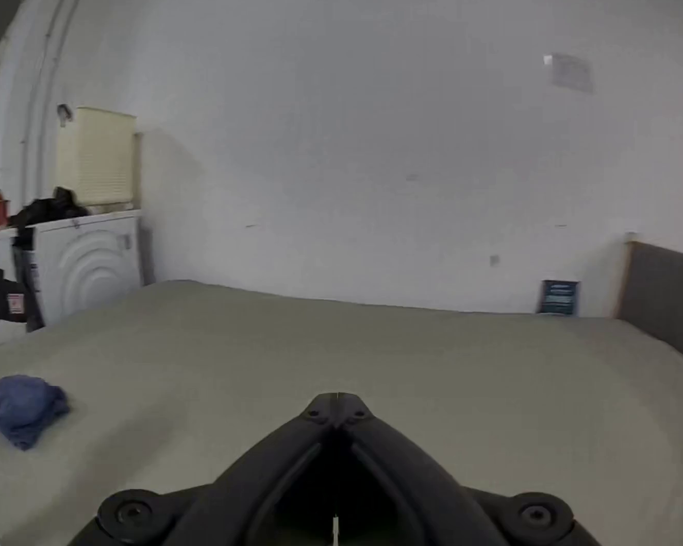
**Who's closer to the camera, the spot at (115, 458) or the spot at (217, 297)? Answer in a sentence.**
The spot at (115, 458) is in front.

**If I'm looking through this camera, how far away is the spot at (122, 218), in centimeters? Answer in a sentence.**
It's roughly 114.8 cm from the lens.

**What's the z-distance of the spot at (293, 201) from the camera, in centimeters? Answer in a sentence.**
That's 110.1 cm.

